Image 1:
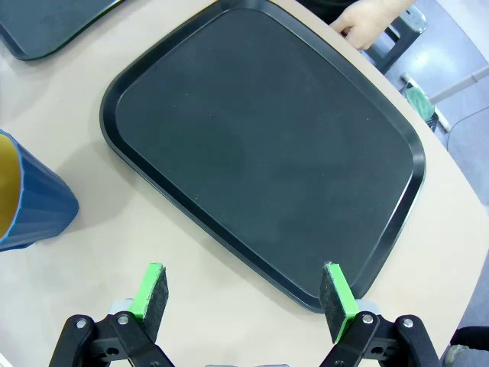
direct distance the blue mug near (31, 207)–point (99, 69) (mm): 192
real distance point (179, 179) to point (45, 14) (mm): 311
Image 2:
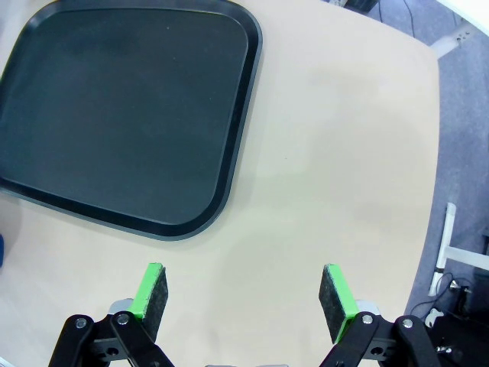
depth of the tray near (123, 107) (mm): 268
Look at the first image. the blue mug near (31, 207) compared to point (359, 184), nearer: blue mug near (31, 207)
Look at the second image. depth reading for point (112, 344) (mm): 80
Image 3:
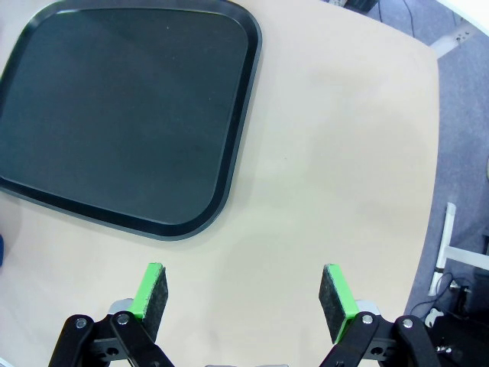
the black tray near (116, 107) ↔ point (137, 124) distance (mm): 35
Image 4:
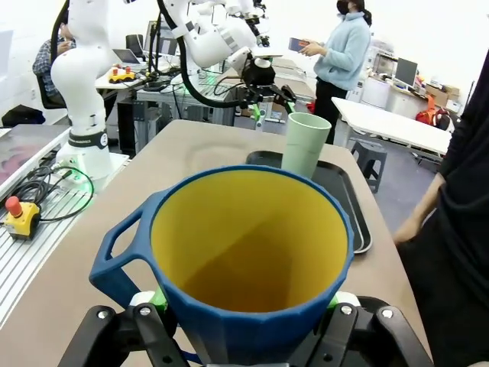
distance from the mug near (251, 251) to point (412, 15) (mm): 5065
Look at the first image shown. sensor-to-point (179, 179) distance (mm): 257
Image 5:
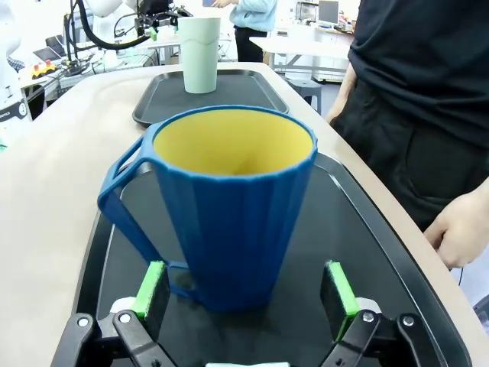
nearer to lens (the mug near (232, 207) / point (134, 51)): mug near (232, 207)
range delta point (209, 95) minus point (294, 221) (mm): 399
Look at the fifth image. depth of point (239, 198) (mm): 104
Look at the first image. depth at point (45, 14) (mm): 245
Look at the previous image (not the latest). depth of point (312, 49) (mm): 1766
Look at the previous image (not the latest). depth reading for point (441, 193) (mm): 438
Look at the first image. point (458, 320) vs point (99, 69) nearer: point (99, 69)
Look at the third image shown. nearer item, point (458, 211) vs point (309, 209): point (309, 209)
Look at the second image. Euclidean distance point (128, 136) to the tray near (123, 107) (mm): 34
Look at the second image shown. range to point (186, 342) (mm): 272
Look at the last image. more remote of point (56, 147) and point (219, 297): point (56, 147)
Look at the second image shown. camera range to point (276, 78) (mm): 281
